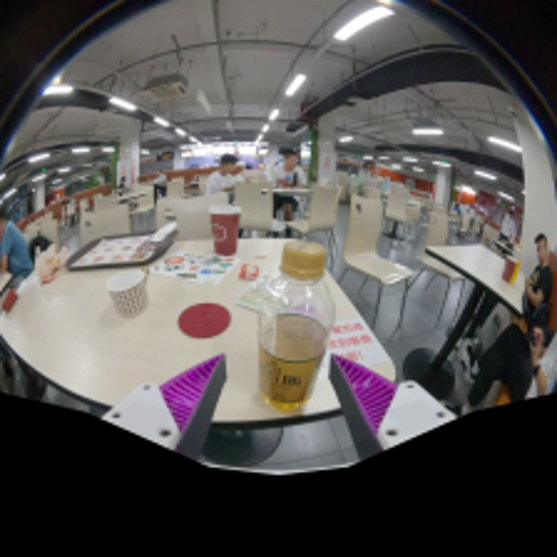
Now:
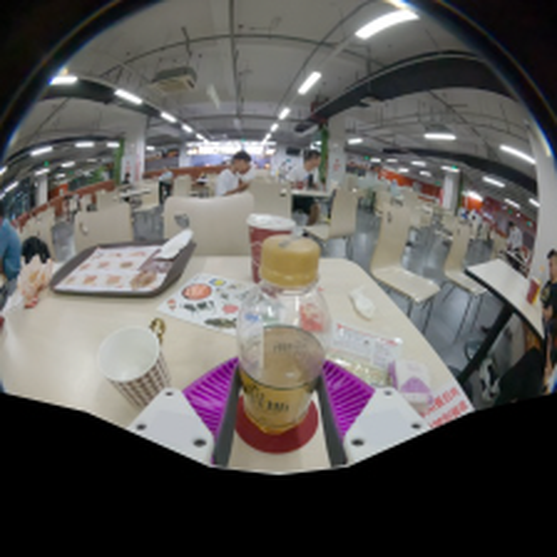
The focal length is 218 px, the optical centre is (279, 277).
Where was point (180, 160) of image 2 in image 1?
[175, 162]
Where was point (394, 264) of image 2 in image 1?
[367, 252]
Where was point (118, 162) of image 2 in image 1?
[113, 167]
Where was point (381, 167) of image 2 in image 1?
[374, 165]
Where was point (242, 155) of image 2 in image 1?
[228, 157]
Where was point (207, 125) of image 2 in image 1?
[200, 128]
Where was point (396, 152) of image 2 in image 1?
[388, 150]
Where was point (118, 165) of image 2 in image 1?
[113, 169]
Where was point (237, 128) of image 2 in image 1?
[230, 130]
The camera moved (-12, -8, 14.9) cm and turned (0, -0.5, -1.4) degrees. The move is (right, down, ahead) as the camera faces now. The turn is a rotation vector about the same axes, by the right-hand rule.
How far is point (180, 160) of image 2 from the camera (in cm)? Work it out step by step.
Match in image 1: (175, 162)
Lens distortion: too large to triangulate
Depth by eye ≈ 599.3 cm
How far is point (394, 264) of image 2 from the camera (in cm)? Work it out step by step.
Match in image 1: (367, 252)
Lens distortion: too large to triangulate
Depth by eye ≈ 134.5 cm
